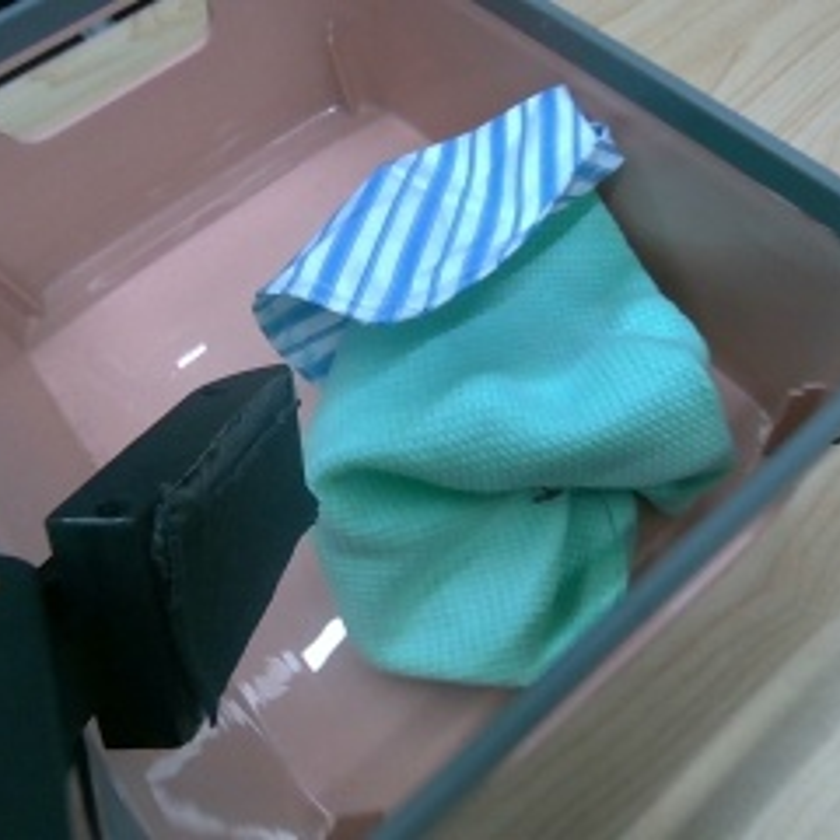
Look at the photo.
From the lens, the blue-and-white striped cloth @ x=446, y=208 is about 20 cm away.
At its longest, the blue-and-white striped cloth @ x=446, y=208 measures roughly 10 cm.
